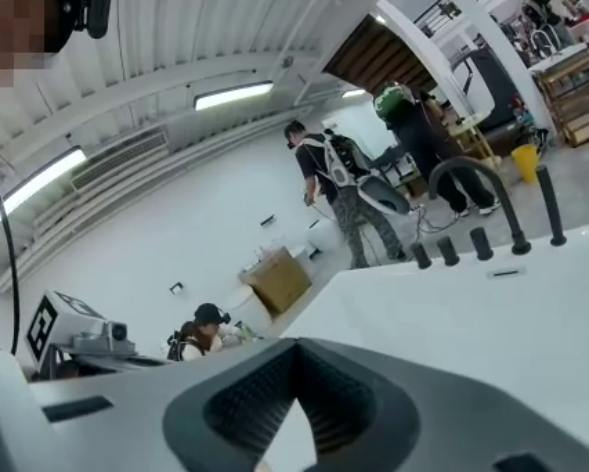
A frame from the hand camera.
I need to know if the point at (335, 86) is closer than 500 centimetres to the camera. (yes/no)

Yes.

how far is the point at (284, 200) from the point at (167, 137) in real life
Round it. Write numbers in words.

One hundred ninety-three centimetres.

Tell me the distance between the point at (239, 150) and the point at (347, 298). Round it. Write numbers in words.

Three hundred fourteen centimetres.

